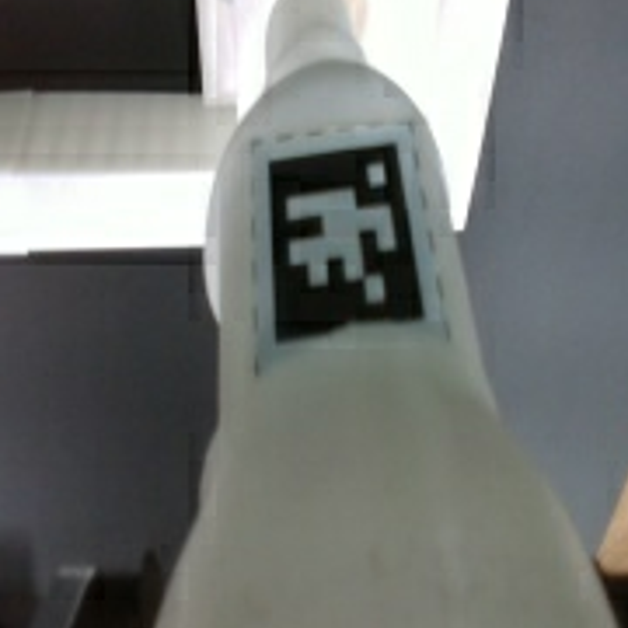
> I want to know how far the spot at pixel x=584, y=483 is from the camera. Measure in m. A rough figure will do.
0.37 m.
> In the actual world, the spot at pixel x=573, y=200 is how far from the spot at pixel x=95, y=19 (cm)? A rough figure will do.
22 cm.
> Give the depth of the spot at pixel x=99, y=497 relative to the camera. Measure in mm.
320 mm.
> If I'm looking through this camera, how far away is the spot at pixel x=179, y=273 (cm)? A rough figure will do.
26 cm.
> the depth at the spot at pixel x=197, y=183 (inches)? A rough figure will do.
8 in.
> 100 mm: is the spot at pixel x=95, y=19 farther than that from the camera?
Yes.
